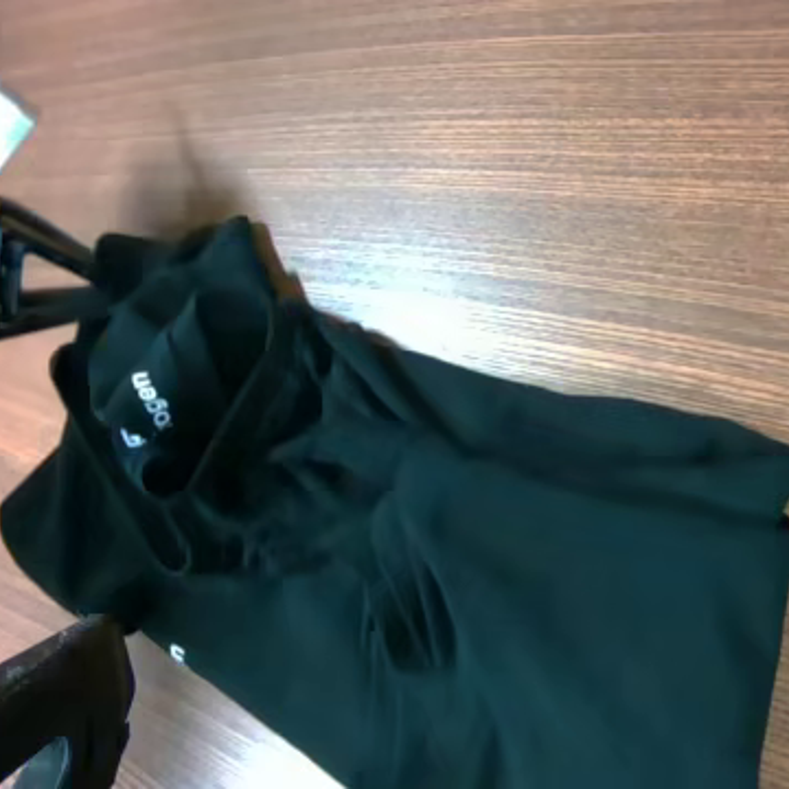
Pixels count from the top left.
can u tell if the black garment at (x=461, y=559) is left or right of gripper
Left.
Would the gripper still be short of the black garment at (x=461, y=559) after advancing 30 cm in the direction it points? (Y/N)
N.
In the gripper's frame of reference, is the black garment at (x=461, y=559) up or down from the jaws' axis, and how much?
Down 9.8 cm.
